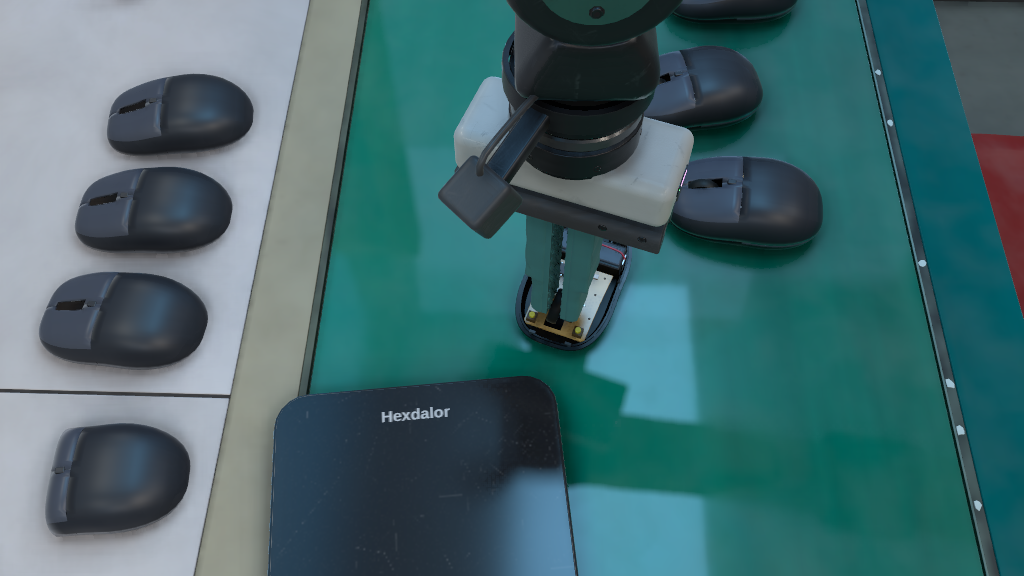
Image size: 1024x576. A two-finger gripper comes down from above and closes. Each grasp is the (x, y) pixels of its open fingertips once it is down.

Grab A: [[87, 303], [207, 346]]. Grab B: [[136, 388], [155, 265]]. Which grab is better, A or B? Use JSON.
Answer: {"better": "B", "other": "finger_hits_object"}

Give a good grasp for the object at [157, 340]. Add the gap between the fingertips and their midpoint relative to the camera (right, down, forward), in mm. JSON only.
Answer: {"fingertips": [[103, 381], [141, 270]], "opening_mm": 81, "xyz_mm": [-251, 23, 570]}

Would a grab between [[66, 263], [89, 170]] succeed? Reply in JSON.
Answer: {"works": false, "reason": "slips"}

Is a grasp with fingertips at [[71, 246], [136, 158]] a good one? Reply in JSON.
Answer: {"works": false, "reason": "slips"}

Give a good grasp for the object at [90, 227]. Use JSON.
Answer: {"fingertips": [[117, 266], [189, 167]]}

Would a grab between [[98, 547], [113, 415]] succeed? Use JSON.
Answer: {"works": true}

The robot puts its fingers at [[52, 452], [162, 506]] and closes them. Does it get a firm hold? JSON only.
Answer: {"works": false, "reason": "slips"}

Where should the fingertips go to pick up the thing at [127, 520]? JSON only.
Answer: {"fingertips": [[44, 482], [198, 476]]}

